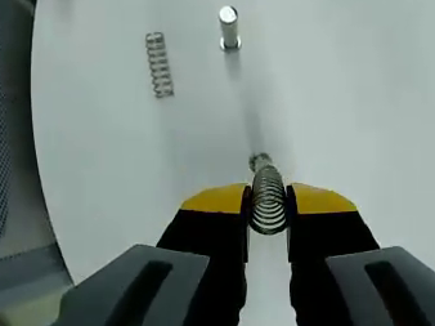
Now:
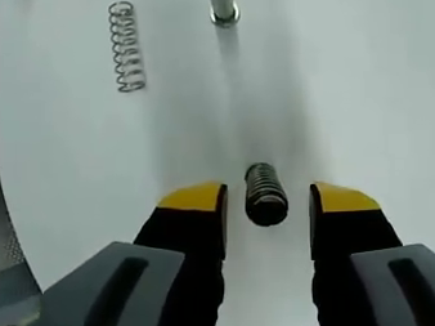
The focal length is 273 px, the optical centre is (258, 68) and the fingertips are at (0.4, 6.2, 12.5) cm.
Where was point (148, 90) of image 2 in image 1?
[174, 99]
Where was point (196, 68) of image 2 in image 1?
[208, 85]
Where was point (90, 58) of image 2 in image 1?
[121, 76]
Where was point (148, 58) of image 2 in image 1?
[175, 75]
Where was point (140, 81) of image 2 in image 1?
[169, 90]
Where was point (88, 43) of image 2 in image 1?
[119, 64]
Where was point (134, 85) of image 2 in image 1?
[165, 92]
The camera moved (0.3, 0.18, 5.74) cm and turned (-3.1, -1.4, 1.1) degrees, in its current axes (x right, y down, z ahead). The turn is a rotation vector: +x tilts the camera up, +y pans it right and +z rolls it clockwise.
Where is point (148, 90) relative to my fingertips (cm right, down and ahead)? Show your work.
In image 1: (174, 99)
Lens distortion: too large to triangulate
Estimated depth ≈ 14.6 cm
Right of the camera ≈ -6.2 cm
Down from the camera ≈ 1.3 cm
From the fingertips = (right, down, depth) − fingertips = (-6.2, 1.3, 14.6) − (0.4, 6.2, 12.5) = (-6.6, -4.9, 2.1) cm
Between the fingers? no
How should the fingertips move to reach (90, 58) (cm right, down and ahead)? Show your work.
In image 1: (121, 76)
Lens distortion: too large to triangulate
Estimated depth ≈ 14.8 cm
Right of the camera ≈ -10.5 cm
Down from the camera ≈ -0.6 cm
From the fingertips = (right, down, depth) − fingertips = (-10.5, -0.6, 14.8) − (0.4, 6.2, 12.5) = (-10.9, -6.8, 2.3) cm
Between the fingers? no
